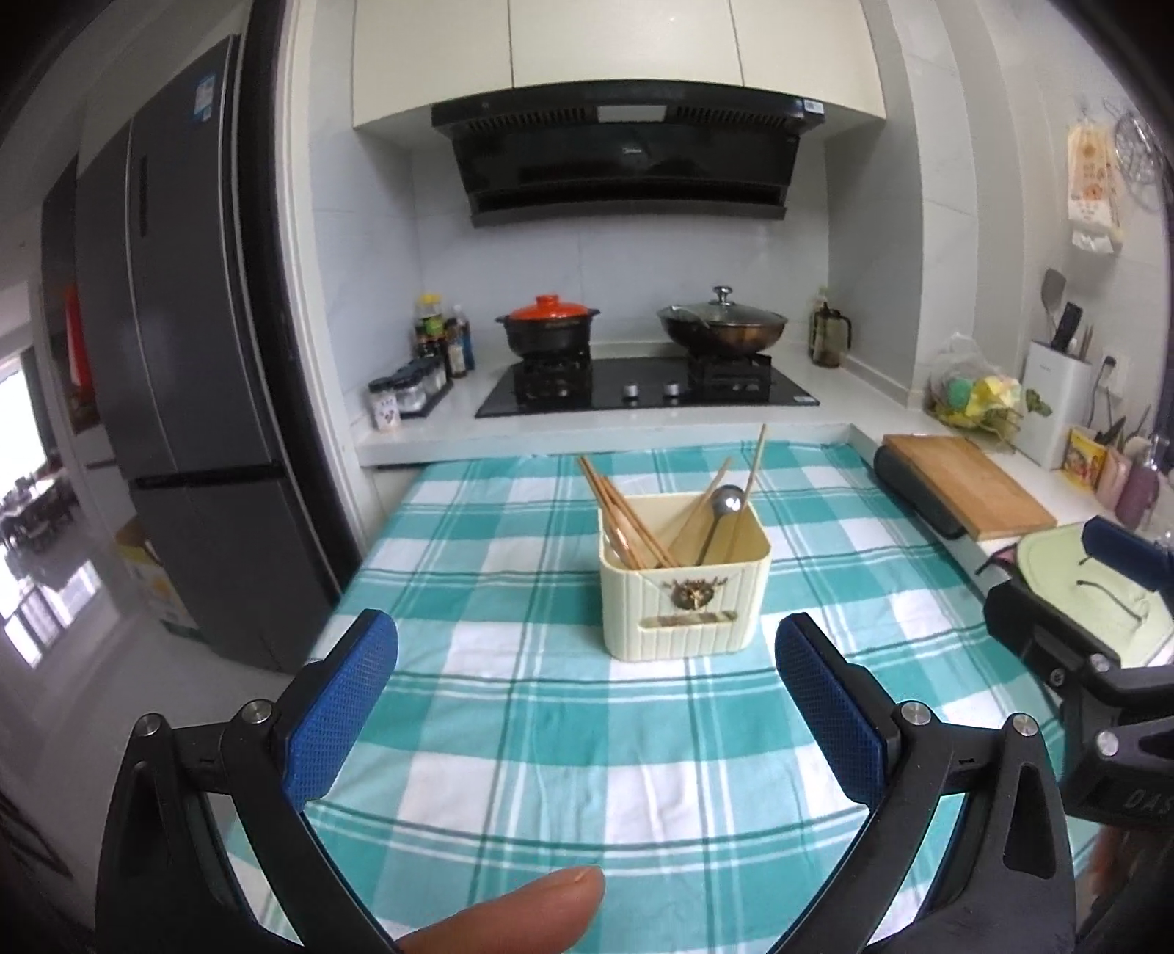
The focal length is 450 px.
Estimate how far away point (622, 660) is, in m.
0.438
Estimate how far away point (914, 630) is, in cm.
40.7
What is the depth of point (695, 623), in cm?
41.4
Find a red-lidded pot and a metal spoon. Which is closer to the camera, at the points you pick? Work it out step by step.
Red-lidded pot: at (552, 326), depth ≈ 96.2 cm
Metal spoon: at (727, 498), depth ≈ 46.8 cm
Comparison: 46.8 < 96.2
Closer: metal spoon
